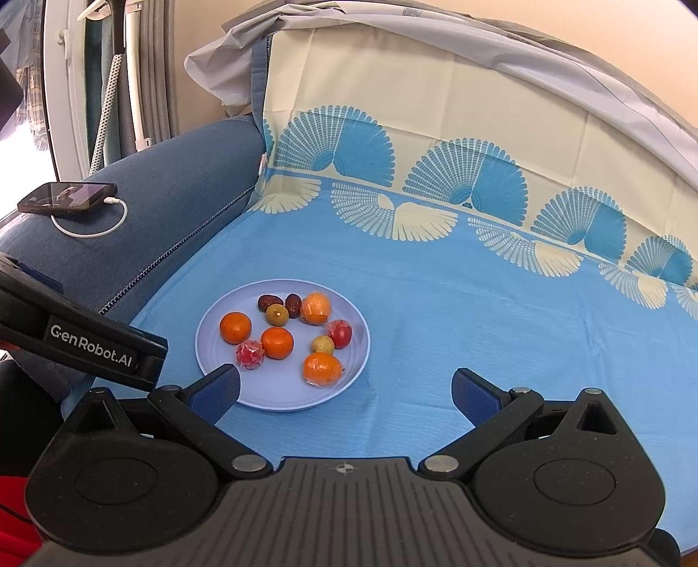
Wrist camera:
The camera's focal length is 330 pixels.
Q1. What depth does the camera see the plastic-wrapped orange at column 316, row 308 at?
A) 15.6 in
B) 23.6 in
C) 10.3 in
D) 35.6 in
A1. A

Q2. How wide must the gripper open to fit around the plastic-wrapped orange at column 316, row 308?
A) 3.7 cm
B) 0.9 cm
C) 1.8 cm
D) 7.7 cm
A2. A

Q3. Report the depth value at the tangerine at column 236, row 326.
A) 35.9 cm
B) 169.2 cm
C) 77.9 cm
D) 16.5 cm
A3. A

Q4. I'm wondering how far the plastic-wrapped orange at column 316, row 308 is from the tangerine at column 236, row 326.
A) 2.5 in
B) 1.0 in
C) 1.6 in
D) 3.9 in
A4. D

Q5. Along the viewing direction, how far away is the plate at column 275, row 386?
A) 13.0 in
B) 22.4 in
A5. A

